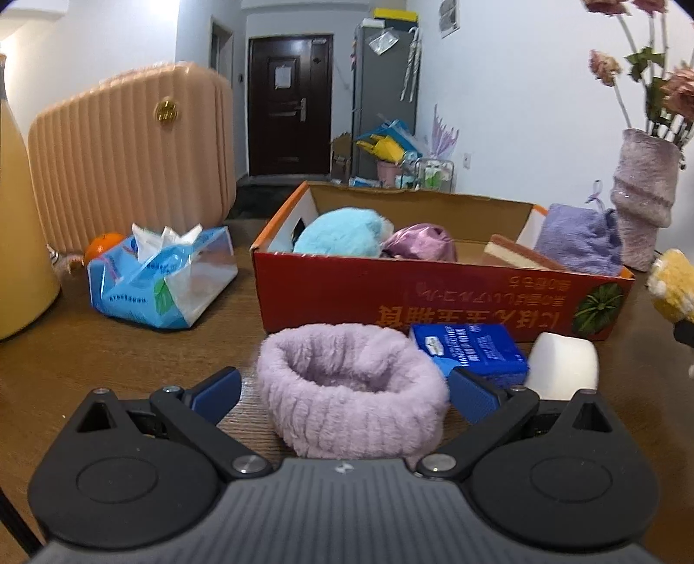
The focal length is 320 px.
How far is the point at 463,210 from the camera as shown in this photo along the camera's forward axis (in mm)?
412

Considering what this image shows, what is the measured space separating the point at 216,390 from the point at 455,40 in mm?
2266

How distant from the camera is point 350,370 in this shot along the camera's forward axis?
0.169 m

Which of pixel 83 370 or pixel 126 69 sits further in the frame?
pixel 126 69

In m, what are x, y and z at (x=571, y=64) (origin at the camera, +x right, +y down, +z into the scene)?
(0.735, -0.732, 0.661)

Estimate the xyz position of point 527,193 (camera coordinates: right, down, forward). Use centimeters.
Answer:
(71.3, -37.8, 109.0)

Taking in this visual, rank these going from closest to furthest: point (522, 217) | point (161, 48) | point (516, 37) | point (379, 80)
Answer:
1. point (522, 217)
2. point (516, 37)
3. point (161, 48)
4. point (379, 80)

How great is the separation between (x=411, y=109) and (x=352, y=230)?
283.7 cm

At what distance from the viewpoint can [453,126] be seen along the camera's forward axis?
5.821 ft

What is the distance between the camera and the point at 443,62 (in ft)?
5.861

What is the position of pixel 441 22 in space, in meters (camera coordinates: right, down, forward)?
(0.681, -1.895, 1.639)

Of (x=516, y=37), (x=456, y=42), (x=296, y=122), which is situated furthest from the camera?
(x=296, y=122)

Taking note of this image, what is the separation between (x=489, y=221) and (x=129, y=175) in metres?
0.474

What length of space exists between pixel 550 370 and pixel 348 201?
1.088ft

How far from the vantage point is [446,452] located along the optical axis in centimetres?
6.4

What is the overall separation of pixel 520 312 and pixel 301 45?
15.396 feet

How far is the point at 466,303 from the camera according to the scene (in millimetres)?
223

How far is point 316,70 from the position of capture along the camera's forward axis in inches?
144.80

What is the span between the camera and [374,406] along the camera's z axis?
13.7 cm

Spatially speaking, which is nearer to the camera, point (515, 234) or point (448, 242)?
point (448, 242)

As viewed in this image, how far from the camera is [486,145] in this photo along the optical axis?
1395 mm

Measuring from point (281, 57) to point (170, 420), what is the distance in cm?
478.5

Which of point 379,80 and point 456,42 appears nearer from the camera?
point 456,42
